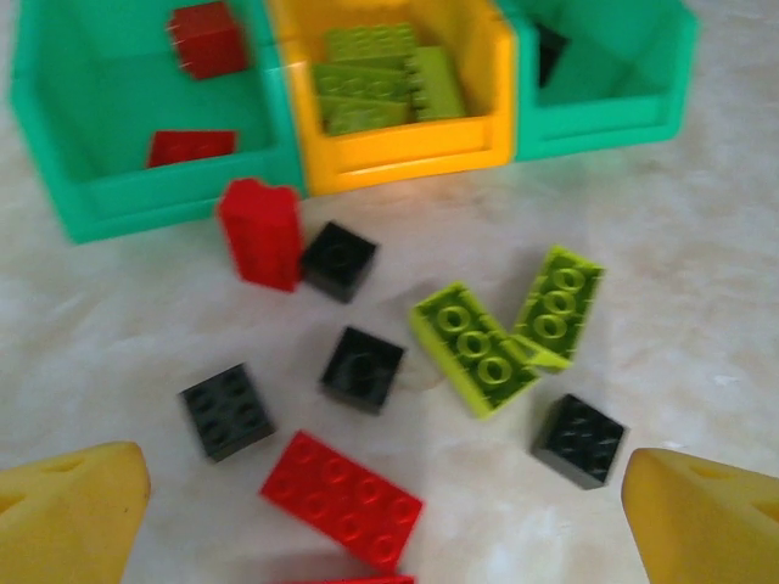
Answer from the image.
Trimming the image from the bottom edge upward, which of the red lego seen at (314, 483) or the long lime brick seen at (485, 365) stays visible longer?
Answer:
The long lime brick
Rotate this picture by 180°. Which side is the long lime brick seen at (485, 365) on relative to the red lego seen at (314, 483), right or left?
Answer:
Left
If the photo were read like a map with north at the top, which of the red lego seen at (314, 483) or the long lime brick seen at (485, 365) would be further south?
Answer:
The red lego
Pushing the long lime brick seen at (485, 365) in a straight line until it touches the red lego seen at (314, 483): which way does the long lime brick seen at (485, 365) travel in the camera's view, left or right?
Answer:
Left
